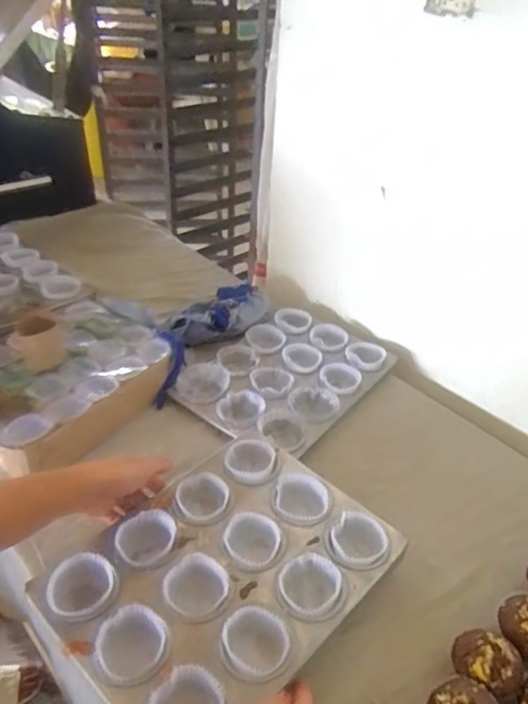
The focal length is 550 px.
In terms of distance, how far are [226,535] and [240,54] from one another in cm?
154.7

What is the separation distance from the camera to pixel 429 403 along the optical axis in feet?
2.816

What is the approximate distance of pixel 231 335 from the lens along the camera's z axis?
0.994 metres

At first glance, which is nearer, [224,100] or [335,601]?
[335,601]

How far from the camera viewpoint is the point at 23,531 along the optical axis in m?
0.514

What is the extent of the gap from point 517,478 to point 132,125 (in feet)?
6.049

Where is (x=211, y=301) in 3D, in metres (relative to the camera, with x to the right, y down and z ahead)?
(-0.094, -0.089, 1.027)

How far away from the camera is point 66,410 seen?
75.5 cm

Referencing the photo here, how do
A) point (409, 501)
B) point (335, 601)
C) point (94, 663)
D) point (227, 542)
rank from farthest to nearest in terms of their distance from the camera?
point (409, 501) → point (227, 542) → point (335, 601) → point (94, 663)

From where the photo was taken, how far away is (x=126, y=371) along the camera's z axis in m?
0.824

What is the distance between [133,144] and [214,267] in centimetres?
109.7

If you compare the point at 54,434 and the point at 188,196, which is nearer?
the point at 54,434

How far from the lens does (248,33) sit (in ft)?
5.482

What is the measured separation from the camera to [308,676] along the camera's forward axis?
0.532 meters

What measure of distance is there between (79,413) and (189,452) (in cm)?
15.7

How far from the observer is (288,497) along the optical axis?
66.3 cm

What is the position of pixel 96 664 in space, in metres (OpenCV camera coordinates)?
(-0.154, 0.290, 0.504)

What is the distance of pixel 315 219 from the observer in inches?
41.99

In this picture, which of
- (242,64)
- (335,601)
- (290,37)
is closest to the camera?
(335,601)

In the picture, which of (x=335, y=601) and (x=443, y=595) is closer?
(x=335, y=601)

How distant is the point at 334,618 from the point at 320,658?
48mm

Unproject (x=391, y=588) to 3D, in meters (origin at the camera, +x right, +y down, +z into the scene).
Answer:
(0.149, 0.277, 0.626)

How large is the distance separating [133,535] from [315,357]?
1.387 ft
